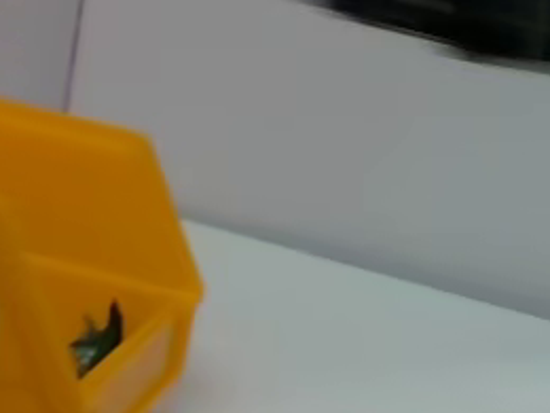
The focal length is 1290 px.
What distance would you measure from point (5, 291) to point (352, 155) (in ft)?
1.521

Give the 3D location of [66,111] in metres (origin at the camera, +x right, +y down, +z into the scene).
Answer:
(-0.141, -0.065, 0.908)

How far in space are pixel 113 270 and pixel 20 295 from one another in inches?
5.18

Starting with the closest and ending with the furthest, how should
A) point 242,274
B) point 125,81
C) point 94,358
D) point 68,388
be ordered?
1. point 68,388
2. point 94,358
3. point 242,274
4. point 125,81

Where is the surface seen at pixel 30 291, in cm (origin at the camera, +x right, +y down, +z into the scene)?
(-7.4, 2.6, 40.9)

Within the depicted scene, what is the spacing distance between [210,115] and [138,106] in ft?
0.166

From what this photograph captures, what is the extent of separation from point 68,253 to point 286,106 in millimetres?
340

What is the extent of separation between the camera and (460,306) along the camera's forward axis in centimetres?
80.1

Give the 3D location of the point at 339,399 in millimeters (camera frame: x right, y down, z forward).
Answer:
(31, 93, 619)

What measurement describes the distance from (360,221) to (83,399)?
0.453m

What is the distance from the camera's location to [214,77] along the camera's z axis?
0.868 metres

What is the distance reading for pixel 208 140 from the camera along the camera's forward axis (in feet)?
2.879

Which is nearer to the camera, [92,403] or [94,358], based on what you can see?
[92,403]

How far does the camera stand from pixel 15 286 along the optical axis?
0.408 metres

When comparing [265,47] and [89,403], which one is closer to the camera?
[89,403]

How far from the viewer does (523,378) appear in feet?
2.268

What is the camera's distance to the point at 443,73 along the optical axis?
2.698 feet

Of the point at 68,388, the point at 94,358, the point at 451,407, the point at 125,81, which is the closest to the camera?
the point at 68,388

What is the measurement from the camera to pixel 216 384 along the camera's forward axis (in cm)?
61.1

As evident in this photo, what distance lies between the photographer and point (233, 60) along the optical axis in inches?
33.93

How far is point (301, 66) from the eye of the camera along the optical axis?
2.786 ft

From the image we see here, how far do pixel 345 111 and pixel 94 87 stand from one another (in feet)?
0.576

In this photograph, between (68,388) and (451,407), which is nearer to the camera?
(68,388)
